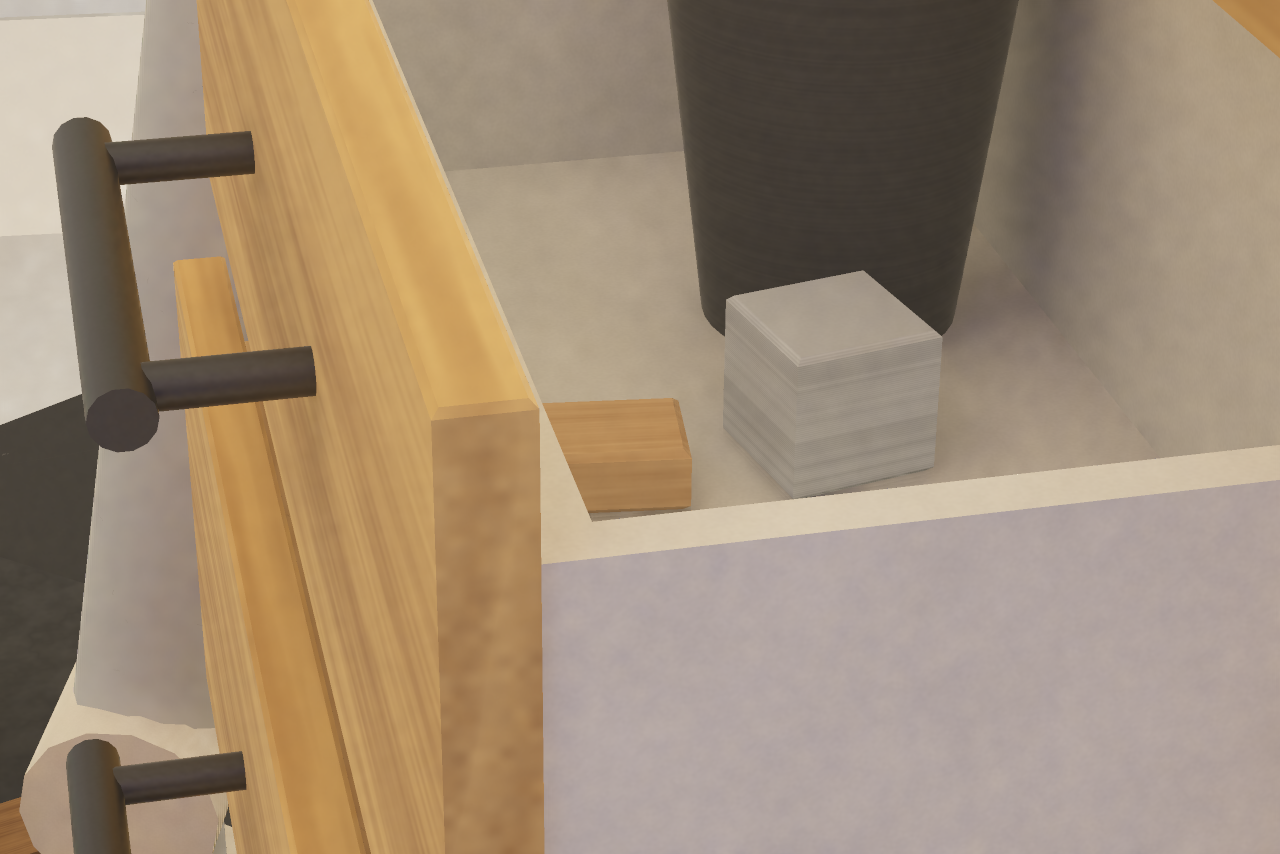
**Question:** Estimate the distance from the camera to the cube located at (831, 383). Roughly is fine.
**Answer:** That's 0.51 m.

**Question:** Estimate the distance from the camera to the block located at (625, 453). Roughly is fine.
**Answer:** That's 0.51 m.

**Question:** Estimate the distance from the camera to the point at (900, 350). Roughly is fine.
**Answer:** That's 0.51 m.

